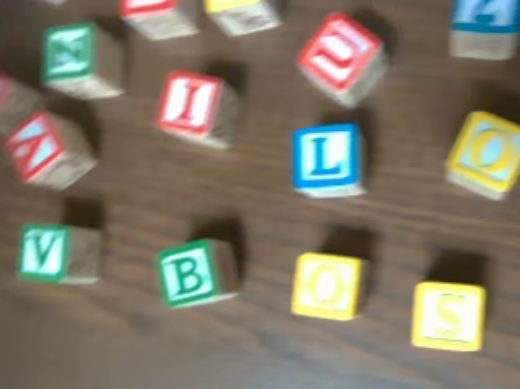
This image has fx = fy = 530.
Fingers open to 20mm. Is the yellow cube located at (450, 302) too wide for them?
Yep.
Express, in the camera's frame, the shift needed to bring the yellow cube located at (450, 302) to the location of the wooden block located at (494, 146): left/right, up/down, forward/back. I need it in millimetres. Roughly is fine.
Right by 20mm; up by 71mm; back by 3mm.
